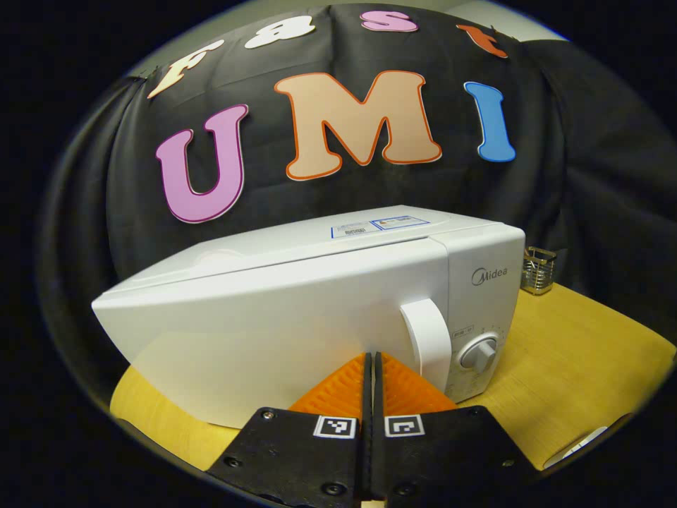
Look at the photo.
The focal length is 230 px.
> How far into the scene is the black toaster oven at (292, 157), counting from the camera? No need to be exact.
can't see any black toaster oven
> Check: the glossy white box-shaped microwave oven at (314, 310) nearer than 7 centimetres to camera?
no
